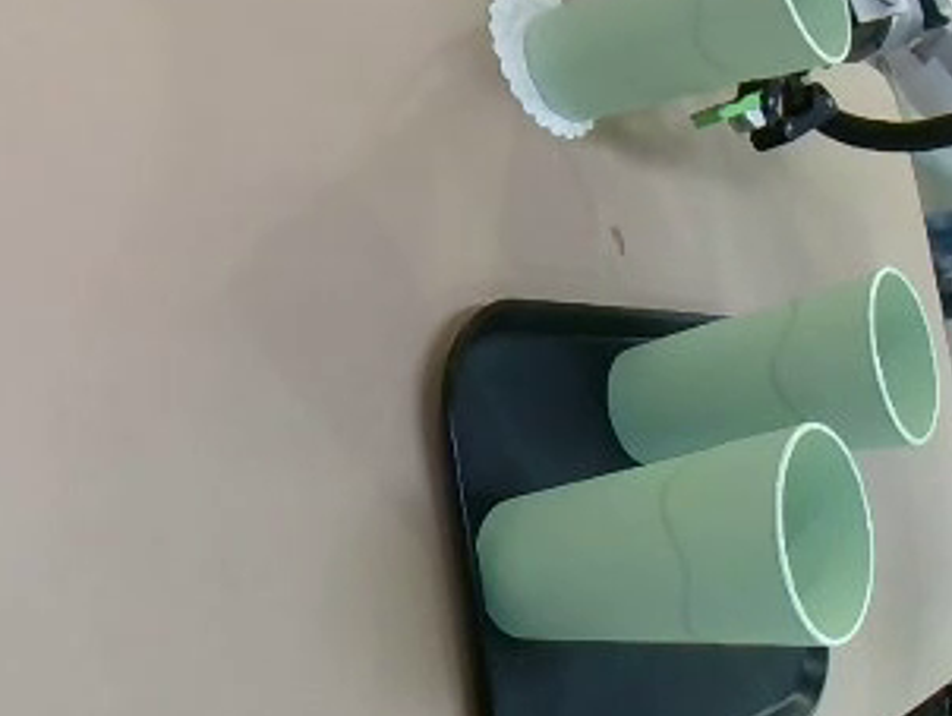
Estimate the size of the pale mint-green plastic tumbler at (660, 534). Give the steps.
Actual size ≈ 16.9 cm
Edges: (480, 534), (871, 534)
Apparent size = 871 − 480 = 391 px
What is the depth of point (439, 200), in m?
0.522
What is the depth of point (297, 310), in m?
0.449
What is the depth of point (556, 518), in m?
0.479
